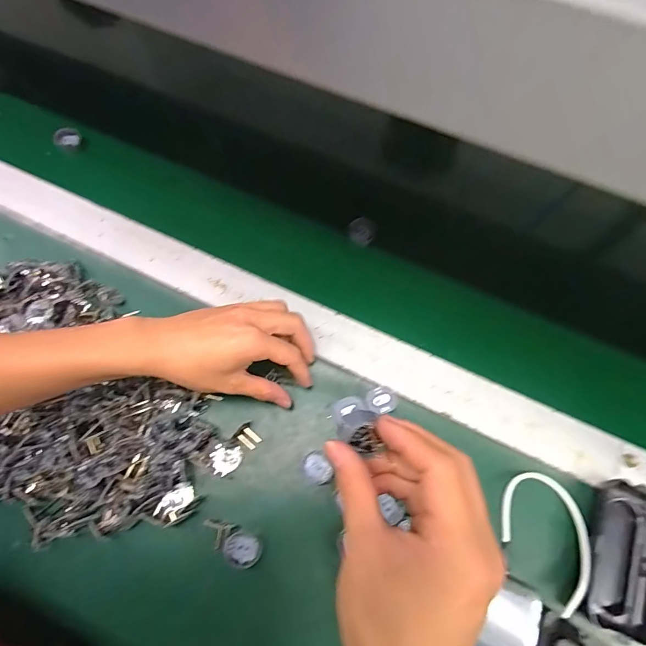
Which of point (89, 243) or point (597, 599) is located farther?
point (89, 243)

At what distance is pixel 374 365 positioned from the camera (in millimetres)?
385

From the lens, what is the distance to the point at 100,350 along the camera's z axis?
0.963 ft

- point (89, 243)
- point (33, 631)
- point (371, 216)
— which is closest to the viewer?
point (33, 631)

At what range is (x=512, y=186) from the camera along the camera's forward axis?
0.900 m

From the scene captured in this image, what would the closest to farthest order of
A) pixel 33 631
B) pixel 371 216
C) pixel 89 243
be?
pixel 33 631, pixel 89 243, pixel 371 216

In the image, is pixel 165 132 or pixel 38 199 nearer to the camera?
pixel 38 199

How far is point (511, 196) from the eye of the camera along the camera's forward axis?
912mm

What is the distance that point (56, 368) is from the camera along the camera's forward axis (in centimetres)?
28.6

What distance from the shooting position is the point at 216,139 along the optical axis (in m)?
1.096

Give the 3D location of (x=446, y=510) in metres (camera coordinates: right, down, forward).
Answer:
(0.056, 0.084, 0.178)

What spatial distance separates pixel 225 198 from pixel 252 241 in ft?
0.202

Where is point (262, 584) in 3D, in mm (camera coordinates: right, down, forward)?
(-49, 211, 318)

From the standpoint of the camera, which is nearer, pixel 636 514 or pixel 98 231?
pixel 636 514

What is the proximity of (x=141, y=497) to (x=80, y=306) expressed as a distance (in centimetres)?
20.2

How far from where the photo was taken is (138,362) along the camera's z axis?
298 millimetres

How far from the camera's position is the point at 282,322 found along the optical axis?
0.340 m

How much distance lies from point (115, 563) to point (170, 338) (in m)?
0.200

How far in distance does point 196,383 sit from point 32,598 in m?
0.223

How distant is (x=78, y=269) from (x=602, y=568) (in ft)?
1.840

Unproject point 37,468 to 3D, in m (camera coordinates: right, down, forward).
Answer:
(-0.239, 0.121, 0.329)

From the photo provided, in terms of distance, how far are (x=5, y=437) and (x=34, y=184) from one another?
0.291 m

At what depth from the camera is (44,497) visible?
1.106ft
